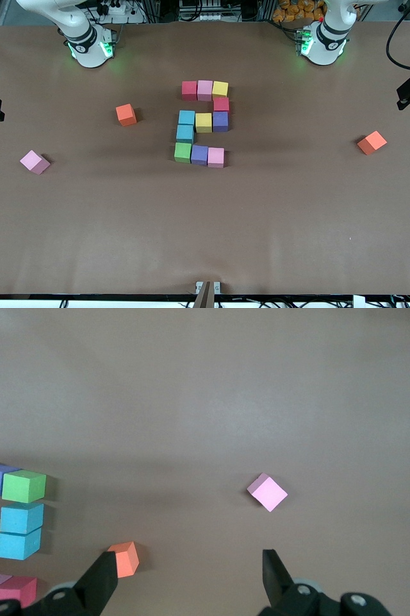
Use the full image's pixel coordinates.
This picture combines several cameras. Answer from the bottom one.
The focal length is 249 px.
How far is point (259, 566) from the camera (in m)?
0.655
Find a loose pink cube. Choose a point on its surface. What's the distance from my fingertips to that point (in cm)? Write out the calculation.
Where the fingertips would meet: at (190, 553), depth ≈ 16.4 cm
Loose pink cube: at (268, 493), depth ≈ 57.1 cm
Forward = object depth - fingertip depth = 57.1 - 16.4 = 40.7 cm
Right of the fingertips ≈ 15.3 cm
Down from the fingertips ≈ 1.0 cm
Straight-line distance = sqrt(forward^2 + right^2 + down^2) = sqrt(40.7^2 + 15.3^2 + 1.0^2) = 43.5 cm
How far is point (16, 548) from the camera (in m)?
0.575
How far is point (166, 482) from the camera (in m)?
0.626
